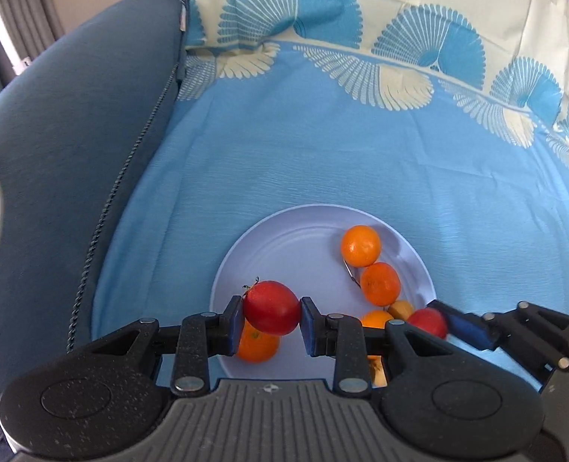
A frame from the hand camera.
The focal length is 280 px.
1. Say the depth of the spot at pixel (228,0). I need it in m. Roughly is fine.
0.33
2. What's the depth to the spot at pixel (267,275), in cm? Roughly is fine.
24
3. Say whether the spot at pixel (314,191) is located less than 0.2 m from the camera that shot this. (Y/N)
N.
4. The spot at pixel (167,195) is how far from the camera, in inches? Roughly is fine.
11
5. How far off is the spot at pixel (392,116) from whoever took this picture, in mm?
367
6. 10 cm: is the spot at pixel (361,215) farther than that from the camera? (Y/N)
Y.
